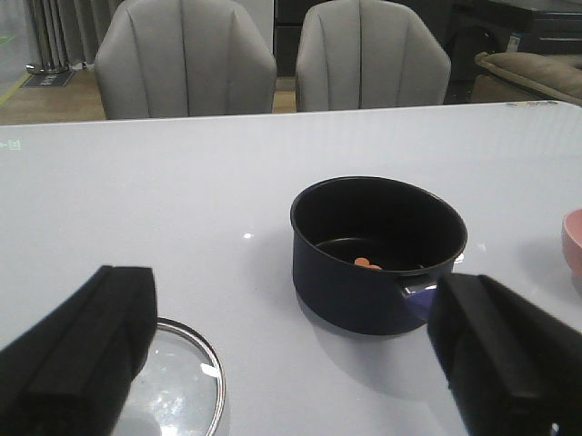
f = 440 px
the depth at point column 6, row 331 in mm? roughly 410 mm
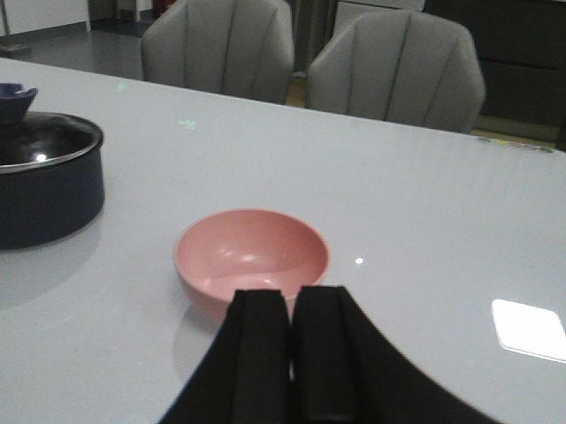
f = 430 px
the depth at point column 202, row 58 in mm? roughly 1379 mm
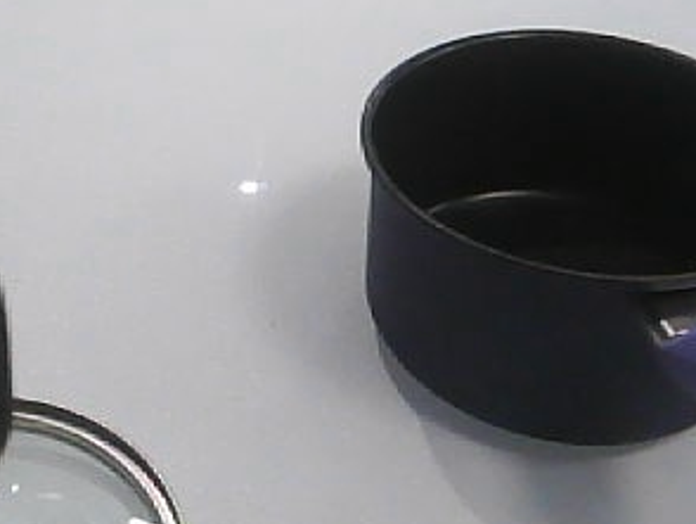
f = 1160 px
the depth at point column 443, row 399 in mm? roughly 449 mm
